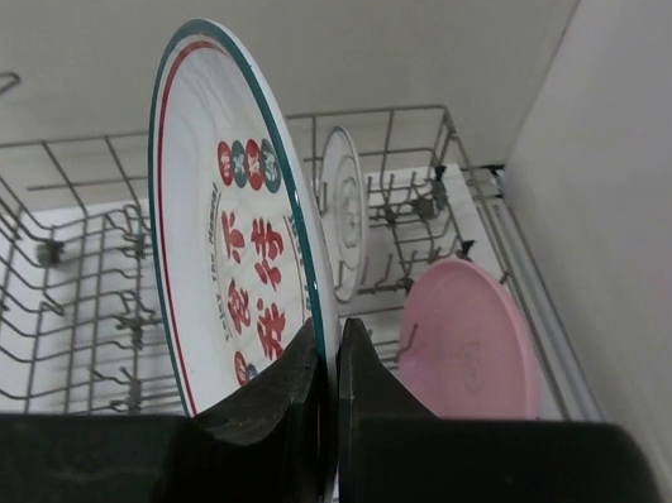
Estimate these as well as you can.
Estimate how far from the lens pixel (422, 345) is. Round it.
About 0.49 m.
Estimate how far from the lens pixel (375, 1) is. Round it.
About 0.49 m.
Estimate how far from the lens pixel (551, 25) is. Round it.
About 0.56 m.
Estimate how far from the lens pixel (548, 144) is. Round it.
About 0.62 m.
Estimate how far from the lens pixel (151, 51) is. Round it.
About 0.49 m.
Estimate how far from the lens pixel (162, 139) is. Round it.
About 0.24 m.
